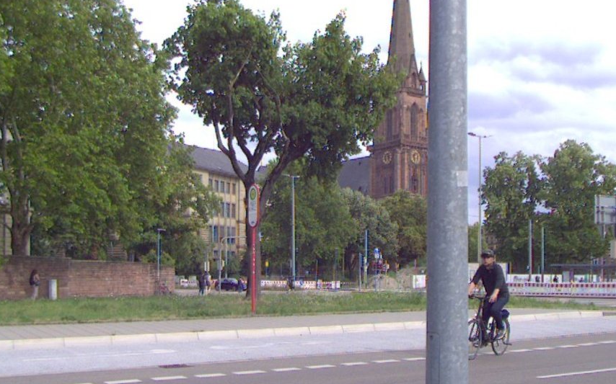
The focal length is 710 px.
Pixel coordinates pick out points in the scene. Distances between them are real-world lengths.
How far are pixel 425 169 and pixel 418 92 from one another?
13.7 inches

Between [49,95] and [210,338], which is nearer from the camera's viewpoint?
[210,338]

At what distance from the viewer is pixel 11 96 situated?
125 feet

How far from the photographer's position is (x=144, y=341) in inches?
558

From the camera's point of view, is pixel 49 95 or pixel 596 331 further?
pixel 49 95

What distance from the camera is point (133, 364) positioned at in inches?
443

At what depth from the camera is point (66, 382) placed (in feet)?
30.3

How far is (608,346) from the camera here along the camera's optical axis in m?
13.7

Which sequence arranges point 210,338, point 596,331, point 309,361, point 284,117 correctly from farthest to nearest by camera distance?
point 284,117, point 596,331, point 210,338, point 309,361

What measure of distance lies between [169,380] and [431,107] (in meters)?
7.07

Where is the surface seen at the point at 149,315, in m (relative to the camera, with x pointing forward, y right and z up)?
(17.78, -4.05, -3.04)

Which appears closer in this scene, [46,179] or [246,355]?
[246,355]

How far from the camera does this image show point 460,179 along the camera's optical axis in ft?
11.1

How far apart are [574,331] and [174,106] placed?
87.6 ft

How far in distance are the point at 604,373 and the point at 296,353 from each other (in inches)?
210

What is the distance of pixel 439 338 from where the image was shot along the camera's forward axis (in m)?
3.32

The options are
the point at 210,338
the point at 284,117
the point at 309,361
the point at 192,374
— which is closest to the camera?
the point at 192,374

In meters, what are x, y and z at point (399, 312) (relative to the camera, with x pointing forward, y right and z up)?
(20.08, 2.58, -3.27)

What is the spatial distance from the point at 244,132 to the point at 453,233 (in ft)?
72.9

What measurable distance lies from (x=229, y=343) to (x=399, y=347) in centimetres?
341

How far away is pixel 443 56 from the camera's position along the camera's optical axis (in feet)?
11.2

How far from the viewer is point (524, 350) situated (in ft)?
43.3

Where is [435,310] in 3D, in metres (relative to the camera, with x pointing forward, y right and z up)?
(3.34, 0.60, -0.53)
